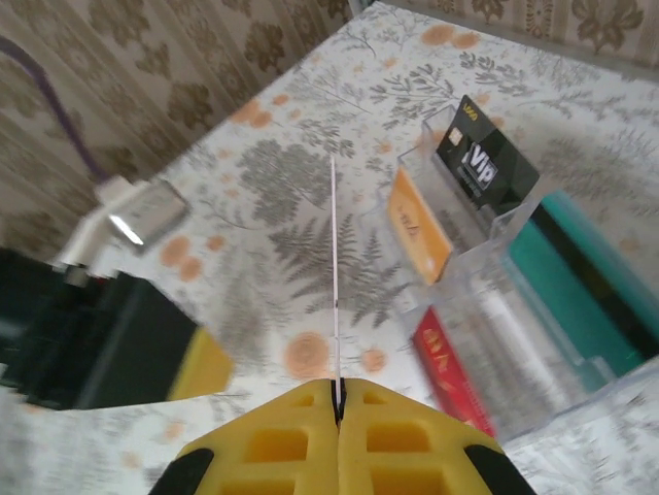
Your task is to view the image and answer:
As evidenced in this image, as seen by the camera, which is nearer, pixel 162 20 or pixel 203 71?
pixel 162 20

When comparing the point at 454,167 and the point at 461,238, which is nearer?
the point at 454,167

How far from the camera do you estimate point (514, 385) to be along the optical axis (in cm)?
26.6

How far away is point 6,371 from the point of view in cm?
17.1

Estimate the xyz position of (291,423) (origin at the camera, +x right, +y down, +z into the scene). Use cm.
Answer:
(-0.7, 3.1, 7.0)

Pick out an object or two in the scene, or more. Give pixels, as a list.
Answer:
- clear tray (520, 352)

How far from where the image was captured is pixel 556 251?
7.95 inches

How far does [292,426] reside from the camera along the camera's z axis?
0.070 metres

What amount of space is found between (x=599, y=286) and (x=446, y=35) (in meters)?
0.407

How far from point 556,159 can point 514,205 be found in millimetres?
151

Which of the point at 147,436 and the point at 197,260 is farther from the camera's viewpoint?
the point at 197,260

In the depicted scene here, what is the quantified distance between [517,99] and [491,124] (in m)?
0.184

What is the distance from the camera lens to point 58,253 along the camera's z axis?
0.584 meters

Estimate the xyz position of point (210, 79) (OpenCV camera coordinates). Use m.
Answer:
(-0.176, -0.241, 0.577)

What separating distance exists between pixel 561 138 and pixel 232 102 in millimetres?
460

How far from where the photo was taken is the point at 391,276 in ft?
1.116

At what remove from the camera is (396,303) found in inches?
12.85

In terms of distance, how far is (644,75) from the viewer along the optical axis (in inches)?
14.00
